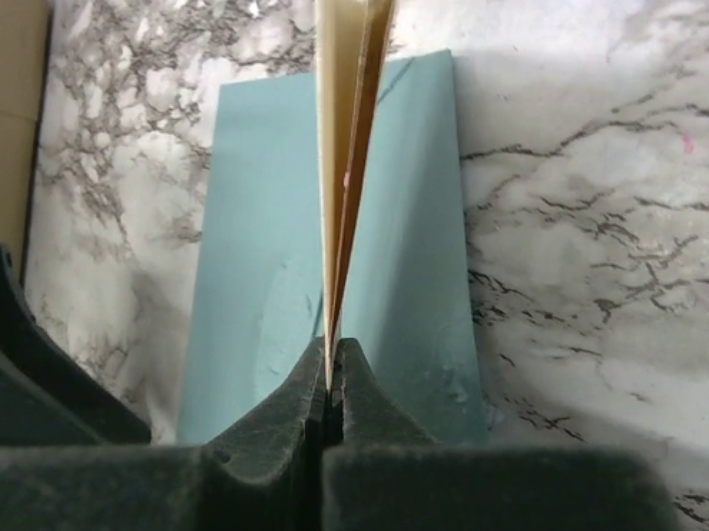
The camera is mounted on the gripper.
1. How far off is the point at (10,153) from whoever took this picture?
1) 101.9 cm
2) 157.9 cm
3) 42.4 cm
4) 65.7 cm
3
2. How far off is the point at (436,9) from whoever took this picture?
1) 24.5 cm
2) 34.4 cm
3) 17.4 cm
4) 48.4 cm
3
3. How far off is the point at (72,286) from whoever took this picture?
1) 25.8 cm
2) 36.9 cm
2
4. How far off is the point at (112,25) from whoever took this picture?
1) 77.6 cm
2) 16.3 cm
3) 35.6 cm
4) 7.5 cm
3
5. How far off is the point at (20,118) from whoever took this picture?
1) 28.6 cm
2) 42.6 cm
2
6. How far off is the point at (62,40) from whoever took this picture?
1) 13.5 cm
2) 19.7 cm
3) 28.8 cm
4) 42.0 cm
4
